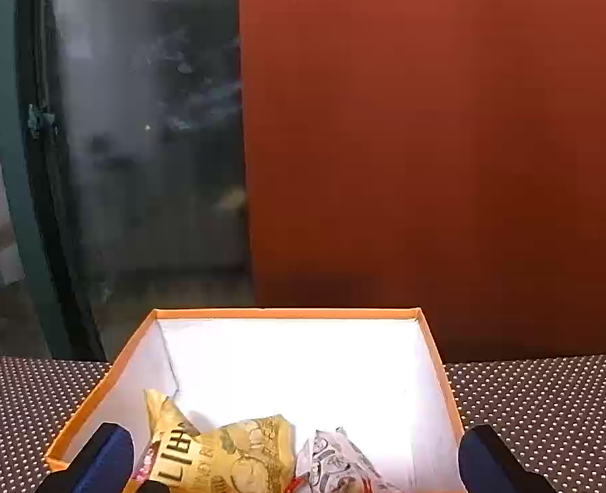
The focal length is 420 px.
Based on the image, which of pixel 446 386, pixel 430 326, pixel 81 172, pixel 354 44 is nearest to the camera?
pixel 446 386

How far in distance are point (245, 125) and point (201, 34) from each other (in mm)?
263

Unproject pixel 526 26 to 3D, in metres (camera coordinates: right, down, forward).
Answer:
(0.229, -0.238, 0.342)

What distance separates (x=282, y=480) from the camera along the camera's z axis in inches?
11.91

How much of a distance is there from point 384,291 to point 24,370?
0.534 meters

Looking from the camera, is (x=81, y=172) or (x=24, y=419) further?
(x=81, y=172)

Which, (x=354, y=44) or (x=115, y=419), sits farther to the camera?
(x=354, y=44)

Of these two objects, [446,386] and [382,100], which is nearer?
[446,386]

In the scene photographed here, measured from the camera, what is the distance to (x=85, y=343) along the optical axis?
699 millimetres

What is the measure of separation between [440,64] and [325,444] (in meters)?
0.366

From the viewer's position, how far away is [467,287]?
0.465 m

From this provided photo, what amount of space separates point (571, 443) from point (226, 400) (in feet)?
1.308

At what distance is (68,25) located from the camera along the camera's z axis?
538 millimetres

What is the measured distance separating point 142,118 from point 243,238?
0.255m

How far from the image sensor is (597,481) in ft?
0.939

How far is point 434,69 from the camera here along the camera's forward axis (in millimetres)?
372

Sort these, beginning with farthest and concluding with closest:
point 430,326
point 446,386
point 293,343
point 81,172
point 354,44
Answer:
point 81,172 → point 430,326 → point 293,343 → point 354,44 → point 446,386

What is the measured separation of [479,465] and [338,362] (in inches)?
13.62

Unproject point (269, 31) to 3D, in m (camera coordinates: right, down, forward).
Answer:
(-0.031, -0.211, 0.364)

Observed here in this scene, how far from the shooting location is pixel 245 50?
372mm

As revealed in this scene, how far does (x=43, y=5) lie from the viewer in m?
0.518

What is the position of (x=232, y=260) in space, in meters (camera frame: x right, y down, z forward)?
(-0.116, 0.022, 0.678)

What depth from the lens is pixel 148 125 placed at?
23.74 inches
